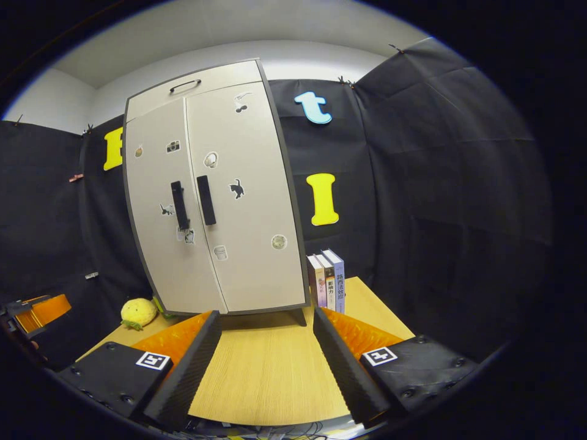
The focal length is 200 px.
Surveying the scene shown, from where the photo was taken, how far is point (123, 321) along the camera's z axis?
0.484 m

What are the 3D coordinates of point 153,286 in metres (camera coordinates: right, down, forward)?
(-0.469, 0.262, 0.503)

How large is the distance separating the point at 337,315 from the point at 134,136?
72.7cm

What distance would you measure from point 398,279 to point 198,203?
1142 millimetres

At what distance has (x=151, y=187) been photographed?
455mm

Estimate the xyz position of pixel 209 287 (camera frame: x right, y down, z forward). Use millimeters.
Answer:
(-249, 235, 517)

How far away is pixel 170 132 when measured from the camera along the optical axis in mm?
436

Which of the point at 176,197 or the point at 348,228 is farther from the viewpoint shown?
the point at 348,228

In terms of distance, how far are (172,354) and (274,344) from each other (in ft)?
1.907

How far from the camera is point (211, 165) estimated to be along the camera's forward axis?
1.533 feet

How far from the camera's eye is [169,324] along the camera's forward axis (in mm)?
586

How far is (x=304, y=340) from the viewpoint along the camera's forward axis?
514 mm

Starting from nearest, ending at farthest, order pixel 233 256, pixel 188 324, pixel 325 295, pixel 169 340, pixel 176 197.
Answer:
pixel 169 340
pixel 188 324
pixel 176 197
pixel 233 256
pixel 325 295

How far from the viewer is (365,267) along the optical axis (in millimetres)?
1164

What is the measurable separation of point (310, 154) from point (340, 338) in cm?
99.5

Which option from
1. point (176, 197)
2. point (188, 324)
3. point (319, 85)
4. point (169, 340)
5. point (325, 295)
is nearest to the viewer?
point (169, 340)

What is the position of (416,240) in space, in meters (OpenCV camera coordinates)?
(0.645, 0.112, 0.856)

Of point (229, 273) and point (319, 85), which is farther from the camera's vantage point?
point (319, 85)

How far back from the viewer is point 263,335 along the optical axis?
1.832 ft

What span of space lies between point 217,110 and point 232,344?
843 millimetres

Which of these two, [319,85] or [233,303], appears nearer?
[233,303]

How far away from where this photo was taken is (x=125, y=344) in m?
0.390

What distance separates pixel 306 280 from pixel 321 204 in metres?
0.544
